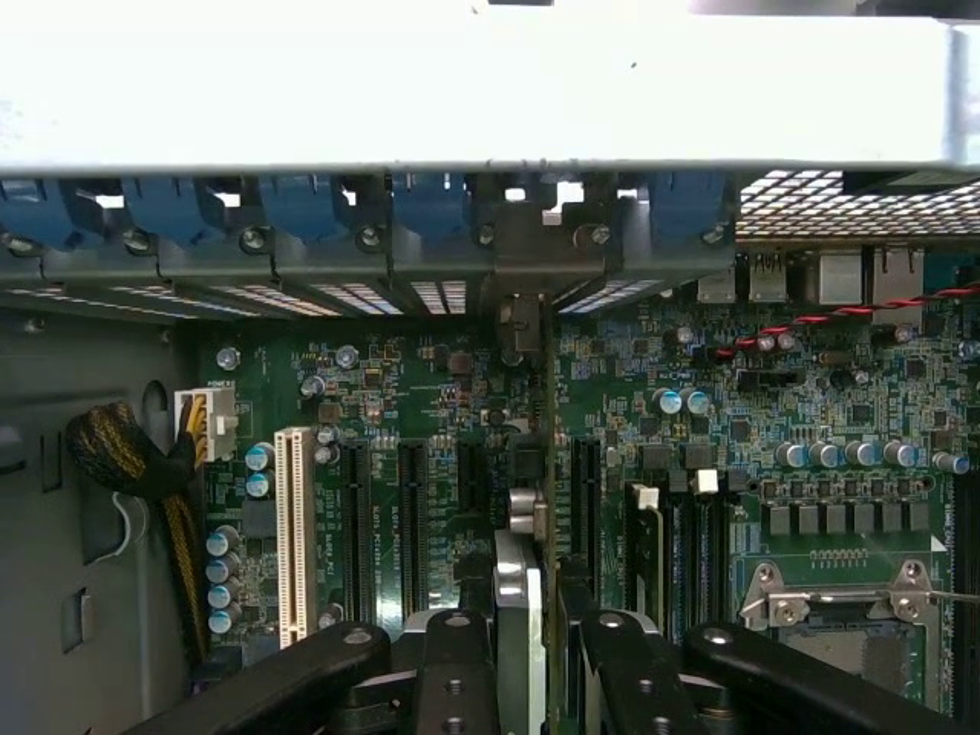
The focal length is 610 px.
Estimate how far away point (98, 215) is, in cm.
10.1
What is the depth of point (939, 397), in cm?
22.6
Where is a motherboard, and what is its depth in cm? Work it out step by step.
Position in the image: (763, 489)
Endpoints: (204, 486), (953, 507)
Size in pixels = √((953 − 204)² + (507 − 486)²) = 749 px
Actual size ≈ 28.0 cm
Depth = focal length × actual size ÷ size in pixels = 610 × 28.0 ÷ 749 = 22.8 cm
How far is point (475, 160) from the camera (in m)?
0.067
